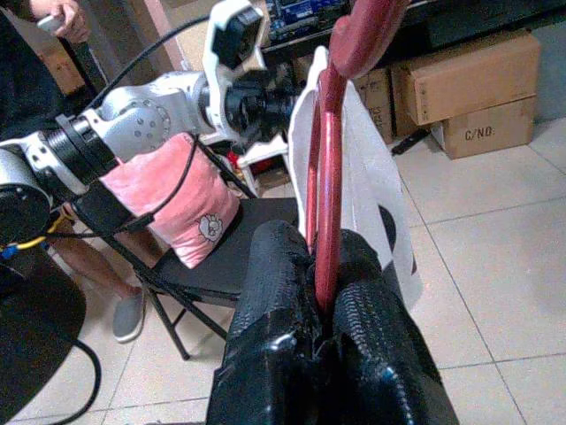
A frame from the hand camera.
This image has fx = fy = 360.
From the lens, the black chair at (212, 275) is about 88.2 cm away.
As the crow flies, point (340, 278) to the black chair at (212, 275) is 84.9 cm.
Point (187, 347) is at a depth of 114.0 cm.
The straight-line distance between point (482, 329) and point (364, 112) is 87.9 cm.
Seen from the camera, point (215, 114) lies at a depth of 35.5 cm.
